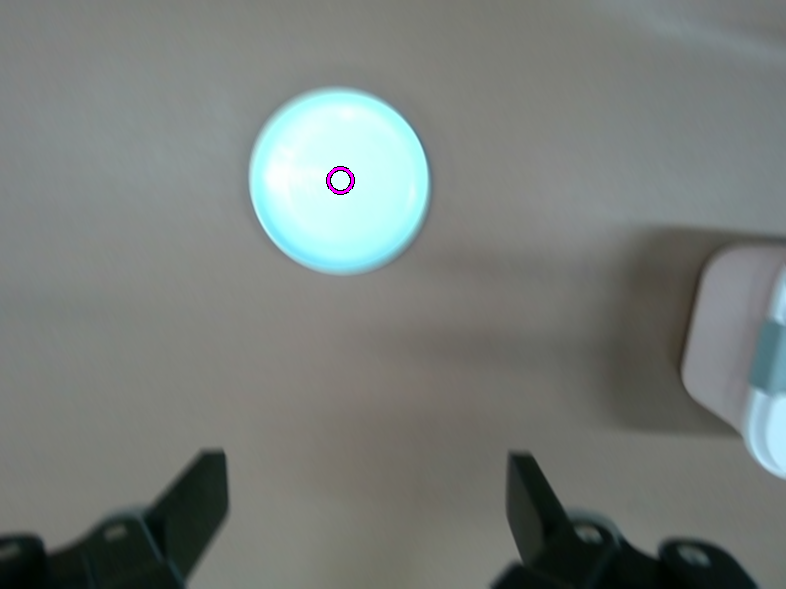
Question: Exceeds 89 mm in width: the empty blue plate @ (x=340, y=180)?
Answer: Yes.

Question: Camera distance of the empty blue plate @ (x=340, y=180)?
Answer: 505 mm.

